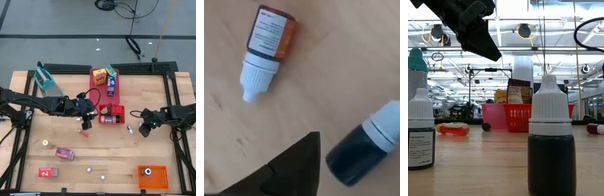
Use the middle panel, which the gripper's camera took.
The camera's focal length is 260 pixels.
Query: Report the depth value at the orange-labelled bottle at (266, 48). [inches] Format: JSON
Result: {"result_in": 4.9}
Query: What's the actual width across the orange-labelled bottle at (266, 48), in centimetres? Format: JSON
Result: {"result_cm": 1.8}
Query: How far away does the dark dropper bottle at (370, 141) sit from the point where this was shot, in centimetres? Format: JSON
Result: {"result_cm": 10.9}
